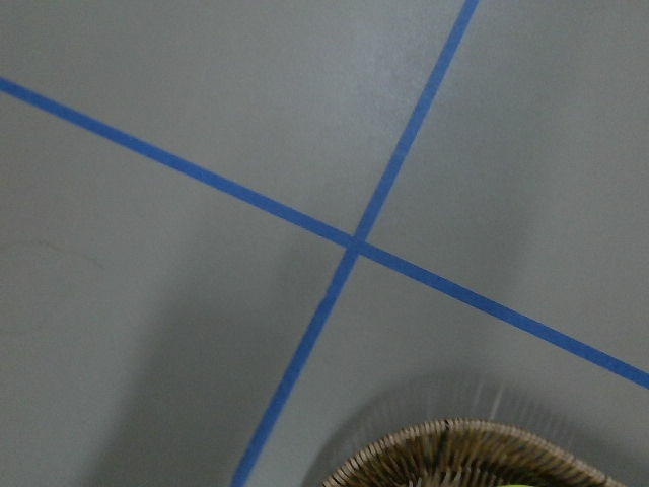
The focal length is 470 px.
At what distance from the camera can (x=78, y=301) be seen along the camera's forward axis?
1.108ft

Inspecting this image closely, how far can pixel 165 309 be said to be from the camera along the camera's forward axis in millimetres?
338

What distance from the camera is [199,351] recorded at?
334mm

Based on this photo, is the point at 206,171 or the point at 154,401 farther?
the point at 206,171

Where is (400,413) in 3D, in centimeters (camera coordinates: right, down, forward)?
(5.3, 12.1, 32.9)

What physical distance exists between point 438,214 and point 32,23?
14.06 inches

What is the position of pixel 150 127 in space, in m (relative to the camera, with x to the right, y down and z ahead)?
(-0.134, -0.088, 0.361)

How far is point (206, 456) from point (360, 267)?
170 mm

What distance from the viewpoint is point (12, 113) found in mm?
361

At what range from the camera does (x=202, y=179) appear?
35.4 cm

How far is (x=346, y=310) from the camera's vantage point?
34.1 cm

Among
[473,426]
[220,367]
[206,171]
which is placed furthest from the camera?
[206,171]

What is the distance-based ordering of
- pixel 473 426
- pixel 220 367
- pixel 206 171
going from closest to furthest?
1. pixel 473 426
2. pixel 220 367
3. pixel 206 171

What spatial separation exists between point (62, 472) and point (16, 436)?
0.041 meters

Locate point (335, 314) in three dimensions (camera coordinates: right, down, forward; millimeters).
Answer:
(8, 52, 340)

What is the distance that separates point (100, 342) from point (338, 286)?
17.4 cm

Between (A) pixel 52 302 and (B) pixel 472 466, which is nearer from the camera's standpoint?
(B) pixel 472 466

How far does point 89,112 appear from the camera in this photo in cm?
36.2

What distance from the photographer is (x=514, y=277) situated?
347 millimetres

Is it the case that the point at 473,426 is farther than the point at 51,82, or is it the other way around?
the point at 51,82

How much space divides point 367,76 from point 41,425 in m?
0.350

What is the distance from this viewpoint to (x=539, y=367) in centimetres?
33.7

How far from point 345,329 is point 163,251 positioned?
0.145m
